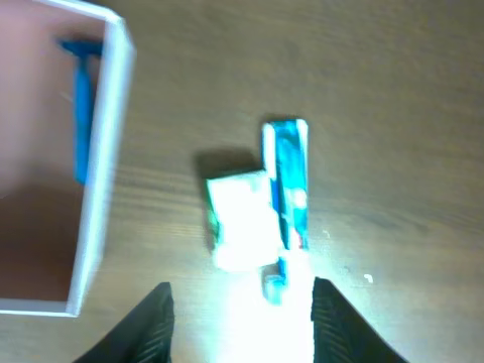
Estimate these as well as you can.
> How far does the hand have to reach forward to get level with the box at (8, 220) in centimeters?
16.4 cm.
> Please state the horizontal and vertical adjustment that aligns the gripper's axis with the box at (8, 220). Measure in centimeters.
Left 19.1 cm, then down 7.5 cm.
